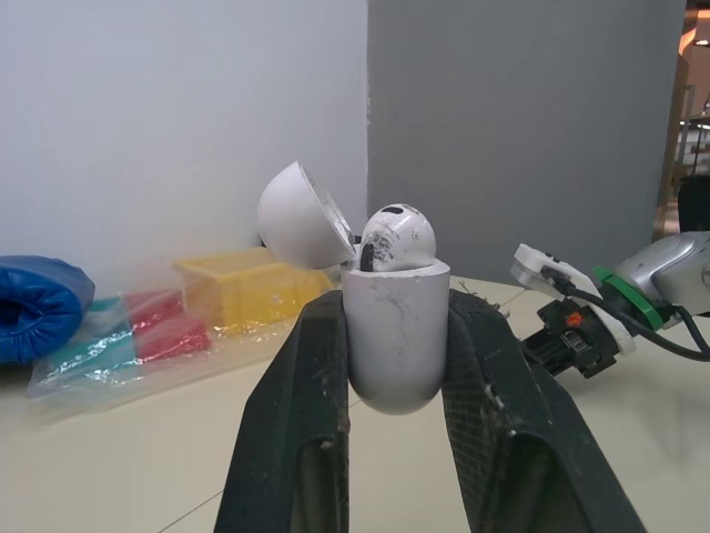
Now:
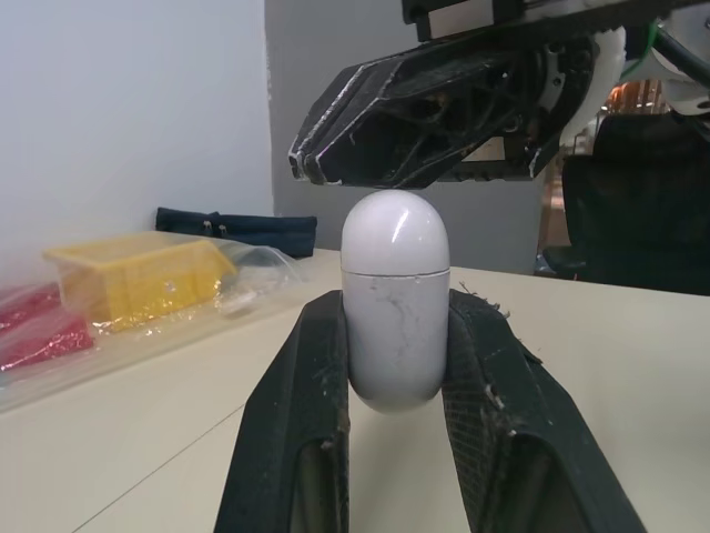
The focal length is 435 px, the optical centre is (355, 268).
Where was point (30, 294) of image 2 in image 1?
[164, 299]
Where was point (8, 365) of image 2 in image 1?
[149, 358]
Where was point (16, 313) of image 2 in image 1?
[154, 314]
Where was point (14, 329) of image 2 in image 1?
[153, 327]
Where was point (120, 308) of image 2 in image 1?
[235, 315]
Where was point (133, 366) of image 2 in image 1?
[246, 368]
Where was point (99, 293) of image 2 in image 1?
[218, 301]
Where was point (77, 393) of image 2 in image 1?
[201, 387]
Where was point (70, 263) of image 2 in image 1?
[196, 274]
